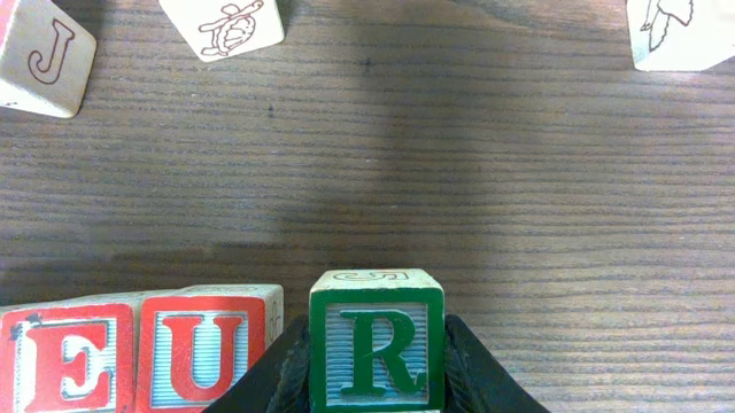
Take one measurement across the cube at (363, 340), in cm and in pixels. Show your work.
Physical size ≈ 2.8 cm
Endpoints: (313, 341), (444, 339)
Size in the image = √((444 - 313)² + (341 - 339)²) = 131 px
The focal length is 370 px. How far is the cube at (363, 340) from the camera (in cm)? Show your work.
Distance = focal length · physical size / size in the image = 370 · 2.8 / 131 = 7.9 cm
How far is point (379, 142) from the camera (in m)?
0.130
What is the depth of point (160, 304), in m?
0.090
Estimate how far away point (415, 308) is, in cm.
7.9
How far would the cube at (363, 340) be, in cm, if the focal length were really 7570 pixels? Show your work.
Distance = focal length · physical size / size in the image = 7570 · 2.8 / 131 = 161.8 cm
